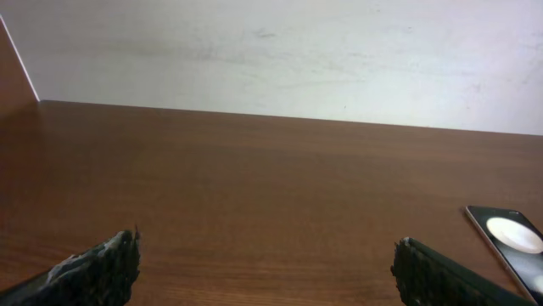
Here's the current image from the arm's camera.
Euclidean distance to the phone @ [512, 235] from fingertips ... 15.3 in
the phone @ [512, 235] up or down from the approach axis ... down
